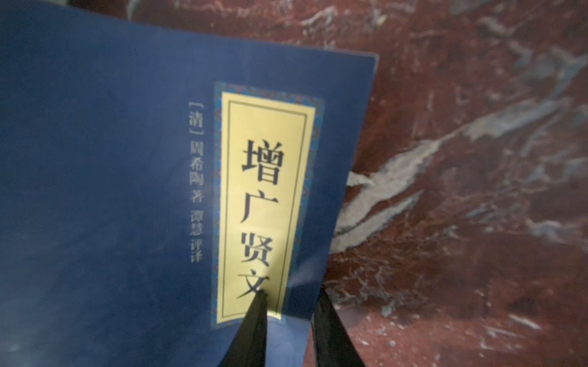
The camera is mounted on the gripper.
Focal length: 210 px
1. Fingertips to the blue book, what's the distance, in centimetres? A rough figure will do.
8 centimeters
